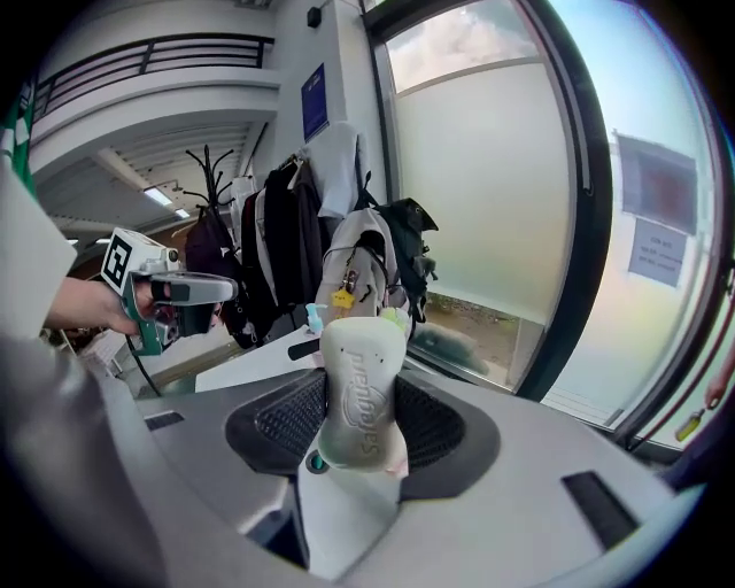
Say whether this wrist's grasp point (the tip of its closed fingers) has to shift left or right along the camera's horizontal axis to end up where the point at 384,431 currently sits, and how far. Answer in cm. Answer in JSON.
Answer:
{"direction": "right", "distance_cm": 1.9}

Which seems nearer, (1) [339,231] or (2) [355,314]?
(2) [355,314]

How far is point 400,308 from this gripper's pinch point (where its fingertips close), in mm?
466

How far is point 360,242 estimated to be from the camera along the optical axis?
587 millimetres

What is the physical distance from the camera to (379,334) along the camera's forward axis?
9.3 centimetres

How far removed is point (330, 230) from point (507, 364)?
4.720ft

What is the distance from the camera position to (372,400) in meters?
0.09

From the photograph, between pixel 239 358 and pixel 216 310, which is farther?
pixel 239 358

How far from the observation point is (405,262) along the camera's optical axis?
59.8cm

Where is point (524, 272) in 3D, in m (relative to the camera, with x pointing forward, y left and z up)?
(0.632, -0.737, 0.067)

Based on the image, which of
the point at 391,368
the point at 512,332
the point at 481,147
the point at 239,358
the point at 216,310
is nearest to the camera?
the point at 391,368

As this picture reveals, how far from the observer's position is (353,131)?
1.665ft

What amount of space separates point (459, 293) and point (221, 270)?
1.32 metres

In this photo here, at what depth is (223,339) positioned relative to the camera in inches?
64.56

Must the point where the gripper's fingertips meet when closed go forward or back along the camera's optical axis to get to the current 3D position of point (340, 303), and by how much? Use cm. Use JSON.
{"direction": "forward", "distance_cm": 47.5}

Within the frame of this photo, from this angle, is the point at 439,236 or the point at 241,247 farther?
the point at 241,247

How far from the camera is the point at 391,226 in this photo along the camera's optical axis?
588 millimetres

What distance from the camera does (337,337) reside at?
0.306 feet

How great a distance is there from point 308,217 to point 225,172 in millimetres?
3007

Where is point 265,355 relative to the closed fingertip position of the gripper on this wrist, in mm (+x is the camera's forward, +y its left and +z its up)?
(366, 295, -157)

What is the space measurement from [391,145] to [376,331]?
1.14 meters

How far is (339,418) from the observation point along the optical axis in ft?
0.29

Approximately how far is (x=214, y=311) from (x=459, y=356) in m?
1.37

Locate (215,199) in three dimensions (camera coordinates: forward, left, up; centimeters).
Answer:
(78.7, 89.5, 53.1)

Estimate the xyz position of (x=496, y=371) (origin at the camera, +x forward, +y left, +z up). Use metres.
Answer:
(1.001, -0.955, -0.607)

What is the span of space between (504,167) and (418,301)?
72.1cm

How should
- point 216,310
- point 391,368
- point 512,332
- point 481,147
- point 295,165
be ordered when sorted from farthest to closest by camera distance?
1. point 512,332
2. point 295,165
3. point 481,147
4. point 216,310
5. point 391,368
